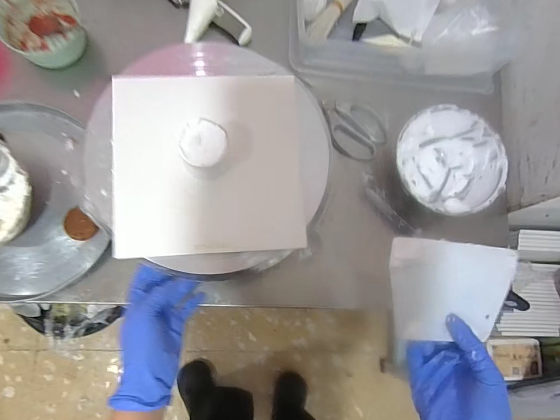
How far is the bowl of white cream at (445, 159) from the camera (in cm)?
53.4
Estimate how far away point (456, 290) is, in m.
0.293
